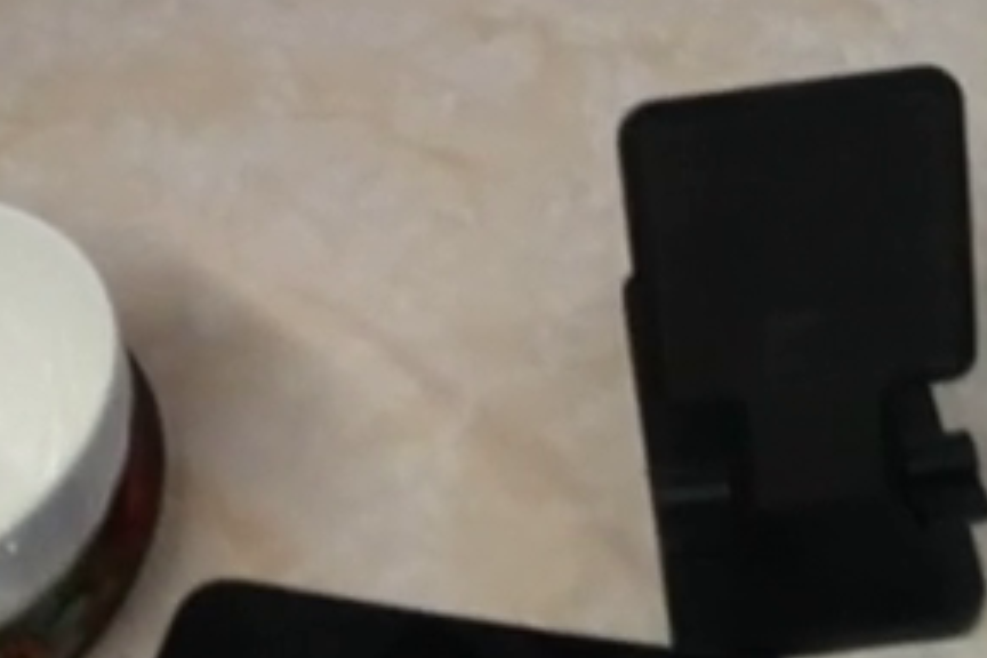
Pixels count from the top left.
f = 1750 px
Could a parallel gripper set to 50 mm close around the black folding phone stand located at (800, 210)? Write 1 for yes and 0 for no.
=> 0
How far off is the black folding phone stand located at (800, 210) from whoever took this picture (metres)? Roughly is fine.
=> 0.33
